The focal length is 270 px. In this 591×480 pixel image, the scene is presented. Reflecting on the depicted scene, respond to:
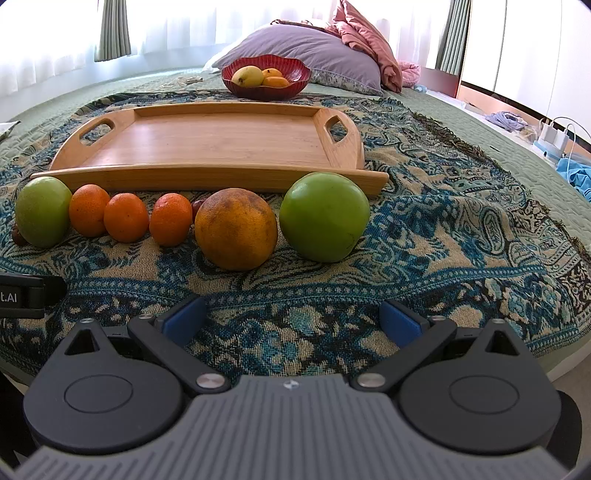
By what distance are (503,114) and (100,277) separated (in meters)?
1.345

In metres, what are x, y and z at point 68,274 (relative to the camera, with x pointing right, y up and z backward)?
(-0.153, -0.027, -0.140)

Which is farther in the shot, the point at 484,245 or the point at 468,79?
the point at 468,79

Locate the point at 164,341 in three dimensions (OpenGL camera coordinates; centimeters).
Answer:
(-3.7, -3.1, -7.0)

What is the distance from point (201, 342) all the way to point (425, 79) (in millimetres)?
1972

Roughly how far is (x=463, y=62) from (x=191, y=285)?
76.03 inches

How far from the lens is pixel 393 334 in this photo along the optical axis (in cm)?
11.6

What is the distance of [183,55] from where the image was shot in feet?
4.571

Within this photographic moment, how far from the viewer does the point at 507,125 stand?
0.801 metres

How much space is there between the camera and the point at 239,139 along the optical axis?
1.034 feet

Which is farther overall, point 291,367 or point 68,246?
point 68,246

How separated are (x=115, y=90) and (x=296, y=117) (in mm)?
896

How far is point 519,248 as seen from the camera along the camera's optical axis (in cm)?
19.7

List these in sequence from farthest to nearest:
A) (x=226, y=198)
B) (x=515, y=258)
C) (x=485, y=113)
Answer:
(x=485, y=113) > (x=515, y=258) > (x=226, y=198)

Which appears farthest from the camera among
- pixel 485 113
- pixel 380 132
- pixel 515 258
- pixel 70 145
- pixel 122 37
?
pixel 122 37

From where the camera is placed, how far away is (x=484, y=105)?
44.21 inches

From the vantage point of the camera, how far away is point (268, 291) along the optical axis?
0.503ft

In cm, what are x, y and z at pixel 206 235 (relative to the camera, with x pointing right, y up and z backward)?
(-4.7, 0.0, -14.7)

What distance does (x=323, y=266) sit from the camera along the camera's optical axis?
0.563 feet

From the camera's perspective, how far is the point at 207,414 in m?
0.045

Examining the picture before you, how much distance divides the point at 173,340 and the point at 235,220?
7.4 centimetres

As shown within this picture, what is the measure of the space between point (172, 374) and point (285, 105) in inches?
16.93
